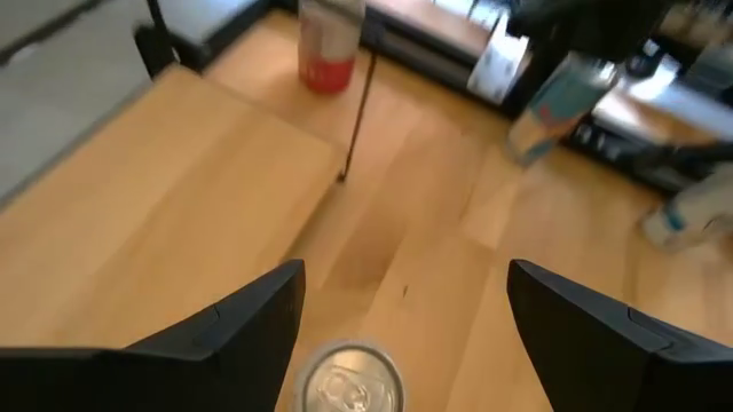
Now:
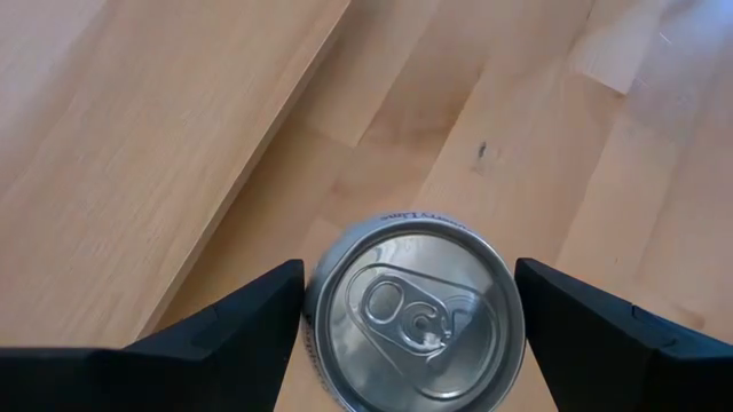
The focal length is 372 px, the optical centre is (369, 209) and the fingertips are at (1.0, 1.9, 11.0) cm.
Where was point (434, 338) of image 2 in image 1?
[359, 406]
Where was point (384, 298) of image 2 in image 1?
[335, 384]
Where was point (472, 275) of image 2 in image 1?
[382, 374]
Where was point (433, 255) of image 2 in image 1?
[362, 362]
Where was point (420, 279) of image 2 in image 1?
[355, 374]
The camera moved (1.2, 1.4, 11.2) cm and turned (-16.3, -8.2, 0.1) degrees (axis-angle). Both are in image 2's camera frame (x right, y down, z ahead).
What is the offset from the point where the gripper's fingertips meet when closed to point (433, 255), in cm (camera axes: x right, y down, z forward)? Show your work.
Match in image 1: (362, 362)
Lens distortion: small, but the shift is too small to rely on once the turn is undone
Depth ≈ 9.9 cm
Right of the camera = (x − centre x) × depth / focal length = (433 − 369) × 9.9 / 372 = 1.7 cm
Down from the camera = (y − centre y) × depth / focal length = (255 − 209) × 9.9 / 372 = 1.2 cm
Offset = (right, down, depth) − fingertips = (1.7, 1.2, 9.9) − (1.0, 1.9, 11.0) = (0.7, -0.7, -1.1) cm
Between the fingers? maybe
